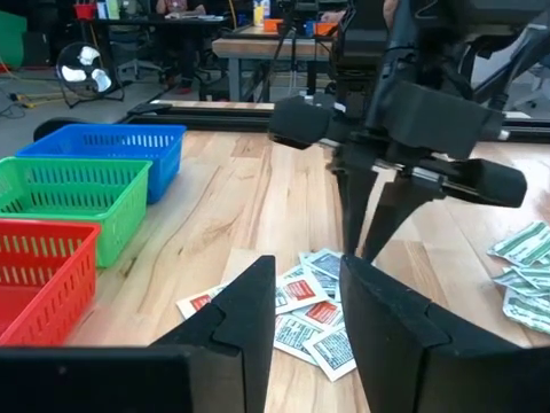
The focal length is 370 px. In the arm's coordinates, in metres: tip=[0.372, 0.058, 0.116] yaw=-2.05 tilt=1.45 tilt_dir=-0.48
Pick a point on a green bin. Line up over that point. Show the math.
Green bin: pixel (28, 188)
Where the gripper would land: below the picture
Offset right in the picture ~ -0.271 m
Offset up in the picture ~ 0.261 m
Picture right, in the arm's axes = (cos(yaw), sin(yaw)) = (cos(-2.05), sin(-2.05)) = (-0.461, -0.887)
Picture up, in the arm's axes = (-sin(yaw), cos(yaw)) = (0.887, -0.461)
Move = offset right * picture right + offset up * picture up = -0.271 * (-0.461, -0.887) + 0.261 * (0.887, -0.461) = (0.356, 0.120) m
Target = tip + move = (0.372, 0.058) + (0.356, 0.120) = (0.728, 0.178) m
Length of the move = sqrt(0.356**2 + 0.120**2) = 0.376 m
Lined up before the move (within 0.02 m)? 0.376 >= 0.02, so no
